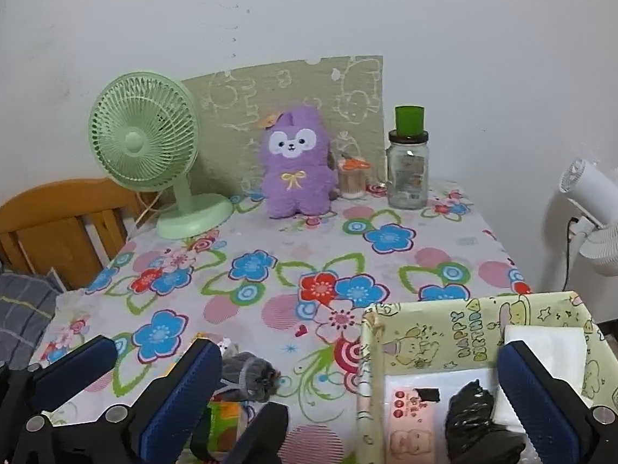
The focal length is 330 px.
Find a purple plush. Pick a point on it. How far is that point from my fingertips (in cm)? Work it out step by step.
Where the fingertips would meet: at (361, 340), depth ≈ 12.9 cm
Purple plush: at (300, 163), depth ≈ 59.3 cm
Forward = object depth - fingertip depth = 59.3 - 12.9 = 46.4 cm
Right of the fingertips ≈ -10.9 cm
Down from the fingertips ≈ -19.1 cm
Straight-line distance = √(forward² + right² + down²) = √(46.4² + (-10.9)² + (-19.1)²) = 51.3 cm
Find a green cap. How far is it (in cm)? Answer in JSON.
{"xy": [410, 120], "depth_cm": 54.5}
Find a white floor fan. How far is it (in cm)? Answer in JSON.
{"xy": [617, 213], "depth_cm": 57.8}
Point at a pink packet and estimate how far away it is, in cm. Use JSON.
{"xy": [410, 440], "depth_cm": 23.9}
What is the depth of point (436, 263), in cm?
47.8
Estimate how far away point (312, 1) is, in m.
0.53
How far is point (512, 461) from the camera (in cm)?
18.2
